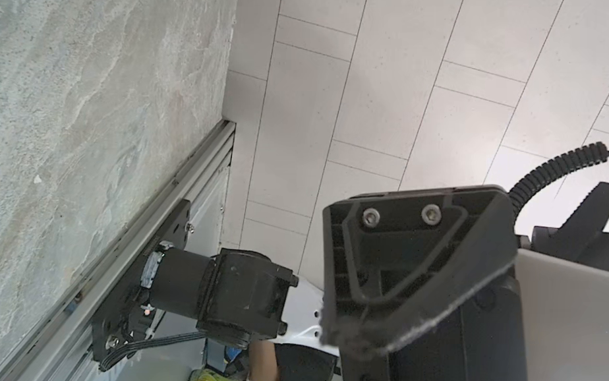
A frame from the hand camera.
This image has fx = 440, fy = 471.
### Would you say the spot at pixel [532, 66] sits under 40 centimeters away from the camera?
no

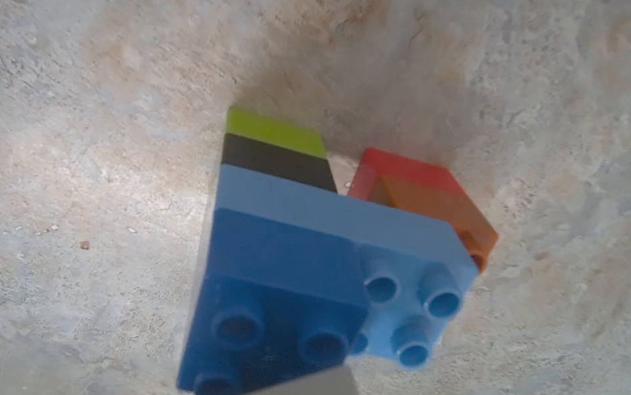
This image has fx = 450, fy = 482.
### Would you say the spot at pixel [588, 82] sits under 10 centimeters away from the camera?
no

